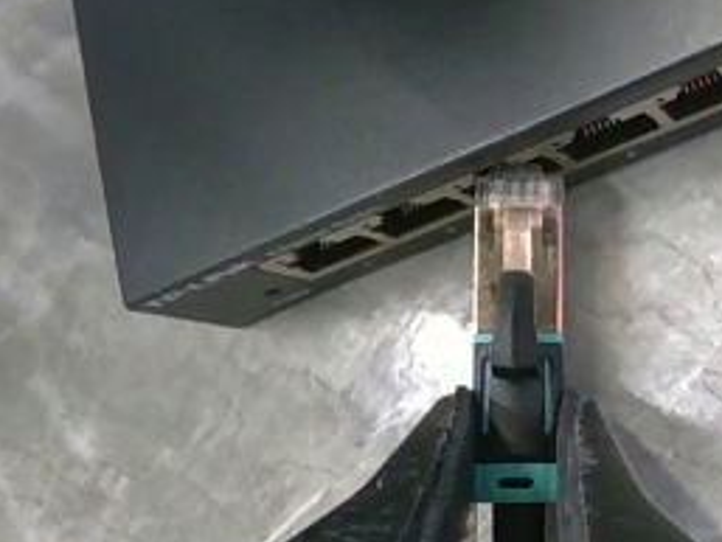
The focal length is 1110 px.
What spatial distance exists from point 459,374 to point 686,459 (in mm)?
36

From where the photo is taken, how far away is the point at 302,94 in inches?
6.07

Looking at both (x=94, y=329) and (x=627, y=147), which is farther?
(x=94, y=329)

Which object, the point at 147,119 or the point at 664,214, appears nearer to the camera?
the point at 664,214

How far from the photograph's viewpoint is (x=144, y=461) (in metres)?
0.192

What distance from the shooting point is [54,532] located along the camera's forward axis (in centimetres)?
20.0

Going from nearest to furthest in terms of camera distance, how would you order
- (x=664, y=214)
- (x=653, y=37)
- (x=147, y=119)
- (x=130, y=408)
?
(x=653, y=37)
(x=664, y=214)
(x=147, y=119)
(x=130, y=408)

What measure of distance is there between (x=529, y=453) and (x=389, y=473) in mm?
31

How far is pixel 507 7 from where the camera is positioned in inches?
5.46

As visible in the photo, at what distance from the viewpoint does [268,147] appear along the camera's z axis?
0.156 meters

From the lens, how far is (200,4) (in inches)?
6.57

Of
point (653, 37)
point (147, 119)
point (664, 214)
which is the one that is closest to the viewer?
point (653, 37)

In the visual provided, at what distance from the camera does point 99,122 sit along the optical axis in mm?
174

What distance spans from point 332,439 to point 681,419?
0.181 feet

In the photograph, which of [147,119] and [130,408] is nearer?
[147,119]

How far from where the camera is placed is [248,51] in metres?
0.161

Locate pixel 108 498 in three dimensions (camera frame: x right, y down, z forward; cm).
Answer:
(-4.2, 3.8, 19.5)

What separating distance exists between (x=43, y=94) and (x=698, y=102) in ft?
0.429

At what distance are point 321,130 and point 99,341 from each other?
0.071 meters

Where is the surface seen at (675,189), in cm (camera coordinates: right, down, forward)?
(4.3, -1.1, 14.7)

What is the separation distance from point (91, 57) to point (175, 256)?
3.7cm

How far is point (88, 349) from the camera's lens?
203 mm

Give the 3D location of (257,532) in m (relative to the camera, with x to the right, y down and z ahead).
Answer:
(-0.016, 0.041, 0.177)
